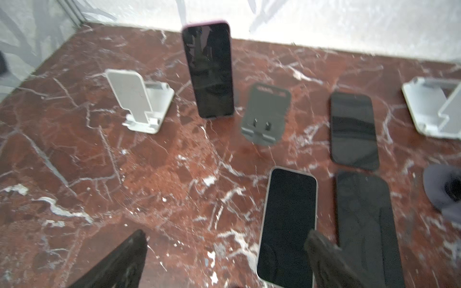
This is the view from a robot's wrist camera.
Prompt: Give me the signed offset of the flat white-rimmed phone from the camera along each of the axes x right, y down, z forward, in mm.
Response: (90, 107, 232)

